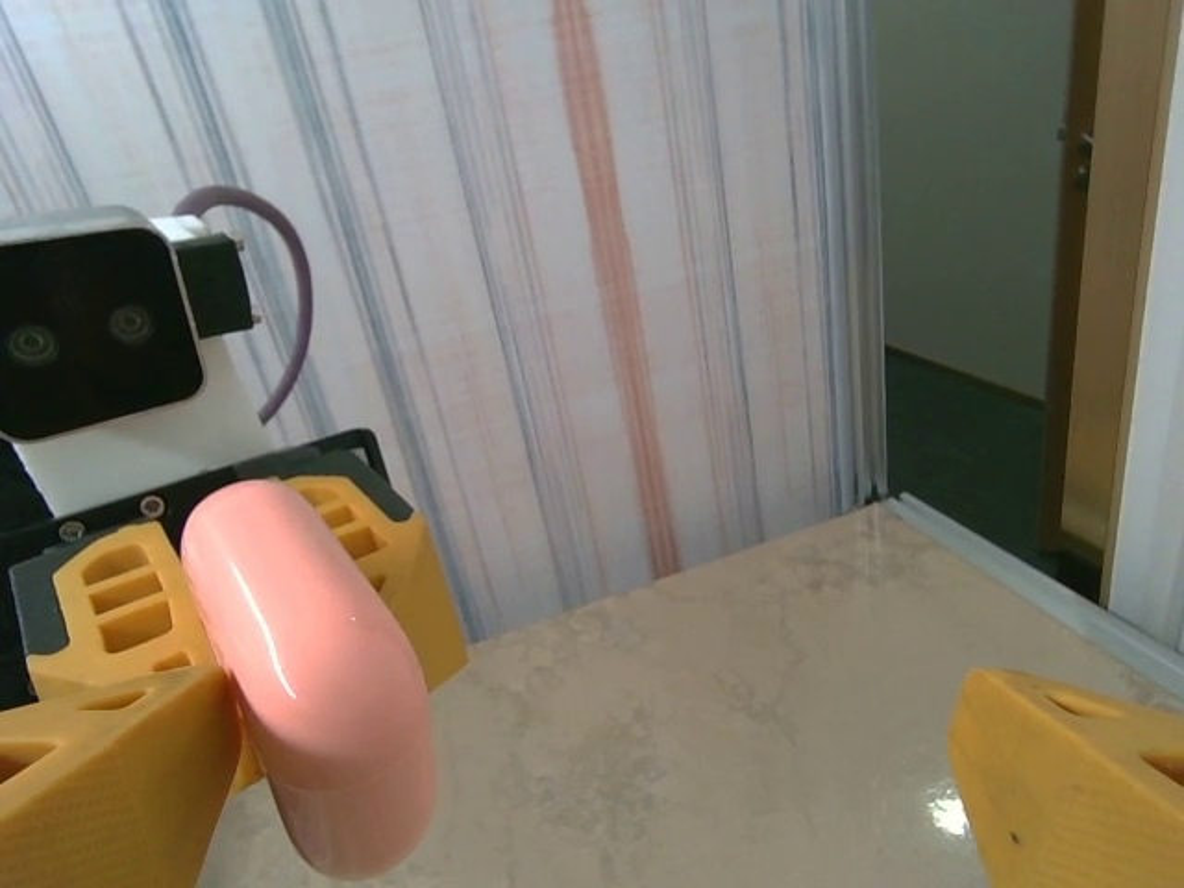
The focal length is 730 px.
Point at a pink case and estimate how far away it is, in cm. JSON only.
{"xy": [319, 657], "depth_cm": 8.6}
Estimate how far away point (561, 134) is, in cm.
63.9
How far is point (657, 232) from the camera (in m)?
0.692
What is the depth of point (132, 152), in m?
0.555
